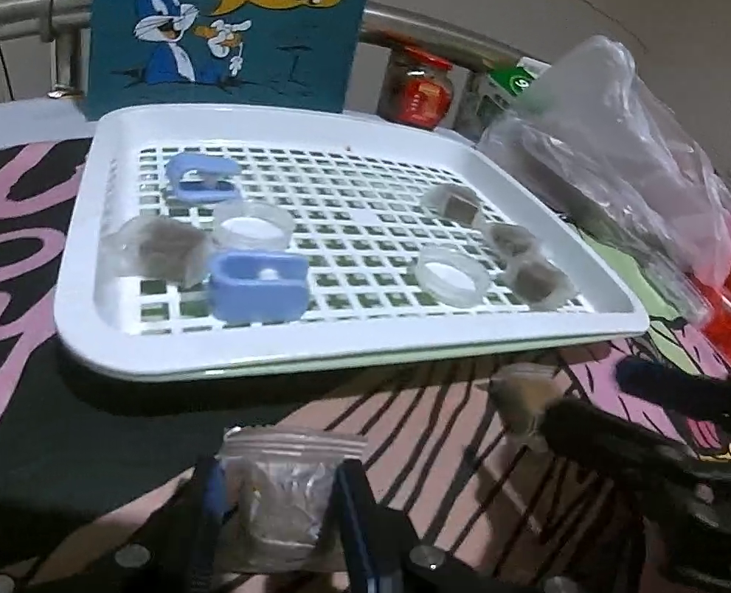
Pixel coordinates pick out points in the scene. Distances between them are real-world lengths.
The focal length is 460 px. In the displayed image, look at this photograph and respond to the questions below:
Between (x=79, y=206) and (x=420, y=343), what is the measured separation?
15.4cm

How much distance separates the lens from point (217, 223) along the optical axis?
0.687ft

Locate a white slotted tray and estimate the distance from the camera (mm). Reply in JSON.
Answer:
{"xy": [151, 341], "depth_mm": 122}

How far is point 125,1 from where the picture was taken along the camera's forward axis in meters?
0.302

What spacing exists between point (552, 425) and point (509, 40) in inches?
80.53

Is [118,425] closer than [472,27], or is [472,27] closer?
[118,425]

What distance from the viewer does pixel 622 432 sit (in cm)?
11.7

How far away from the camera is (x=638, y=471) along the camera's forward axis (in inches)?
4.16

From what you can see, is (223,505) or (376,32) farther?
(376,32)

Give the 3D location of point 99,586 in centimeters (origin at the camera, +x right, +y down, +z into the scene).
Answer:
(-4.3, 4.8, 5.5)

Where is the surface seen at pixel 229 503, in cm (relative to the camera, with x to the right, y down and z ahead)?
(-3.4, 5.3, 10.4)

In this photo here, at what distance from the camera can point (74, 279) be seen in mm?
133

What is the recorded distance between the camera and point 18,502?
9.8 centimetres

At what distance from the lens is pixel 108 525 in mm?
106

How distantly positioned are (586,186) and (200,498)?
18.16 inches

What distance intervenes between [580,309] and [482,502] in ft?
0.558

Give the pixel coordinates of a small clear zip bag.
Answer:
(285, 504)

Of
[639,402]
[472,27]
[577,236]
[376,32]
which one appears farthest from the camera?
[472,27]

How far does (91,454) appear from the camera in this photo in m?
0.122
